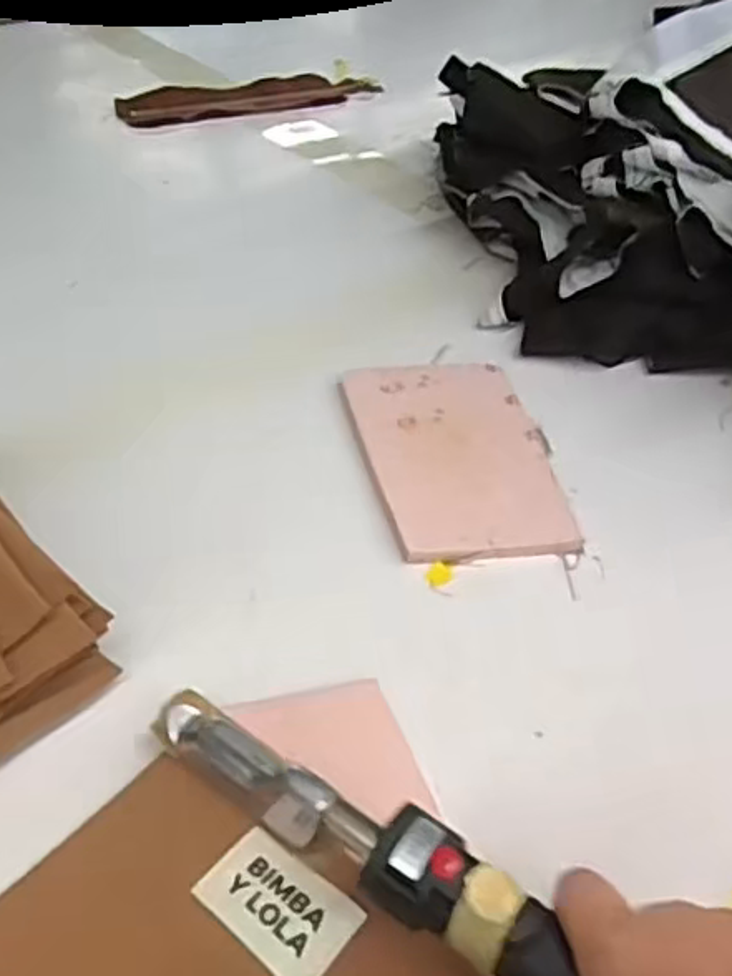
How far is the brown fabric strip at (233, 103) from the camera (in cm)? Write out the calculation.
Endpoints: (114, 113), (370, 80)
Physical size ≈ 29.4 cm
Size in the image = sqrt((370 - 114)^2 + (113 - 80)^2) = 258 px
Focal length ≈ 930 px
Depth = focal length * physical size / size in the image = 930 * 29.4 / 258 = 106.0 cm
